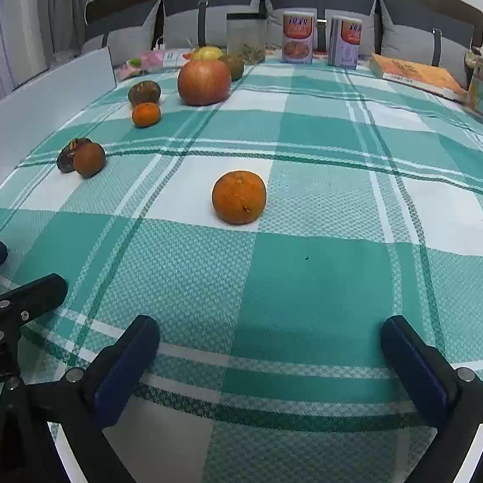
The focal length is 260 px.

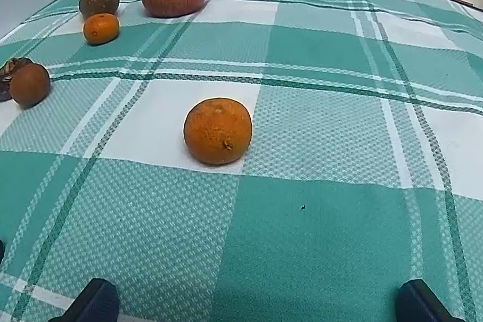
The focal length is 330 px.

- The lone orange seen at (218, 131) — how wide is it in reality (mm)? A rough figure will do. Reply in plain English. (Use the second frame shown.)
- The lone orange seen at (218, 131): about 32 mm.
